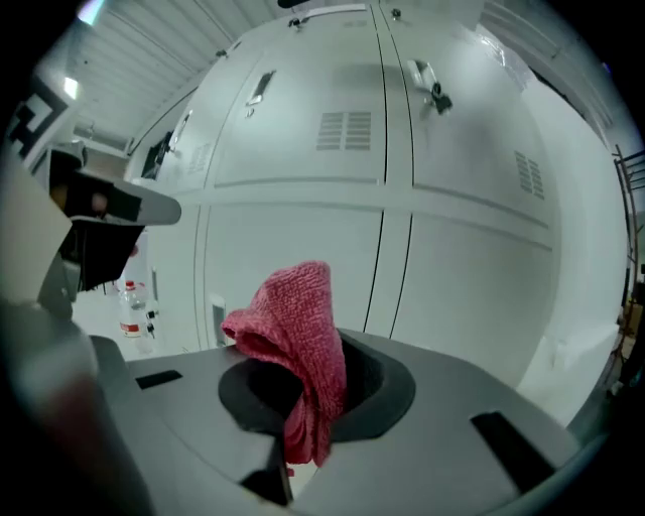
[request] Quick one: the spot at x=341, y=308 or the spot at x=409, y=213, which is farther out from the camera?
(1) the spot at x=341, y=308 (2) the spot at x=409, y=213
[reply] 1
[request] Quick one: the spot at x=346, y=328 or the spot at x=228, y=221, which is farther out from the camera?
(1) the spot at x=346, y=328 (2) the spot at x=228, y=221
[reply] 2
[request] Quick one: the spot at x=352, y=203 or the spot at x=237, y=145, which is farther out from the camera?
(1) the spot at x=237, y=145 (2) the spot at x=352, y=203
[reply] 1
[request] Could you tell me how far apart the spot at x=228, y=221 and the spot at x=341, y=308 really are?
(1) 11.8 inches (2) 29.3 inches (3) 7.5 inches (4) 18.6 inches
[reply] 3
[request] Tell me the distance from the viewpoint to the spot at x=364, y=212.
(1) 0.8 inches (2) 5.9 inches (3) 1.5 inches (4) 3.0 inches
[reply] 2
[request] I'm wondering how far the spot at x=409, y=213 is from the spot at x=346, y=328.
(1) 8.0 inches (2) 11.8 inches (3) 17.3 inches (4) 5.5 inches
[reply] 4
